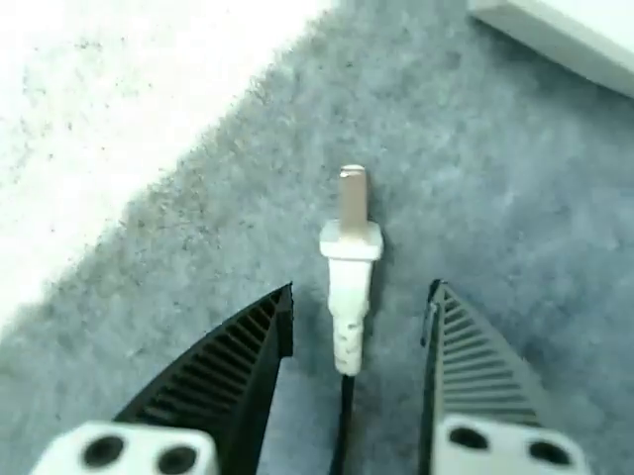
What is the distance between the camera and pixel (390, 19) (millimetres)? Approximately 108 mm.
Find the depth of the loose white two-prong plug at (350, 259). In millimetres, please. It's about 113 mm away.
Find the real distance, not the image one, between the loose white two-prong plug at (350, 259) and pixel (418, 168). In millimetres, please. Roughly 29 mm.
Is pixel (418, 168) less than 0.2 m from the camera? Yes.
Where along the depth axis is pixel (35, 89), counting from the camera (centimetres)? The depth is 12.4 cm.
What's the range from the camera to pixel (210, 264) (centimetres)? I'd estimate 12.9 cm.
